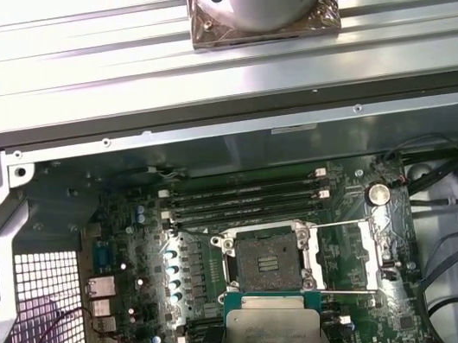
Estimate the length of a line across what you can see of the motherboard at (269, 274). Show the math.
Real size ≈ 30.4 cm
Edge pixels: (86, 288), (418, 263)
Apparent size = sqrt((418 - 86)^2 + (288 - 263)^2) = 333 px
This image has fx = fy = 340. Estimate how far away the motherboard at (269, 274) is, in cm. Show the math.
Depth = focal length * real size / apparent size = 340 * 30.4 / 333 = 31.0 cm
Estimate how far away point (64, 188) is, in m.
0.24
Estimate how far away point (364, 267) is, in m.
0.32
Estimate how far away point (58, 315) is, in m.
0.26
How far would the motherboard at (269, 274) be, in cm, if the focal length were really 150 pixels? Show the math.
Depth = focal length * real size / apparent size = 150 * 30.4 / 333 = 13.7 cm
